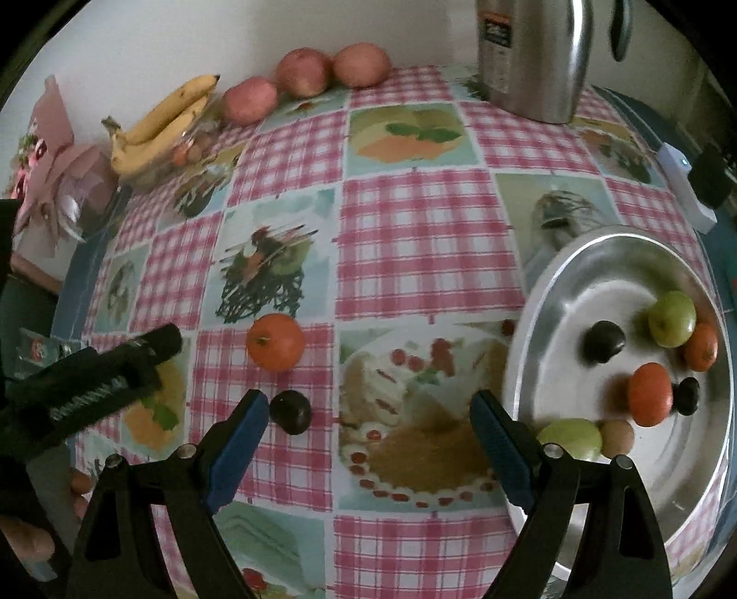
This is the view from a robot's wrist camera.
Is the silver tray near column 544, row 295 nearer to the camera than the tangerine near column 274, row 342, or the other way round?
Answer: the silver tray
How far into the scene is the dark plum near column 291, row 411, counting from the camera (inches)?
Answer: 6.1 inches
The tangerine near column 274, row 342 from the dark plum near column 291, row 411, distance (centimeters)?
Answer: 4.1 centimeters
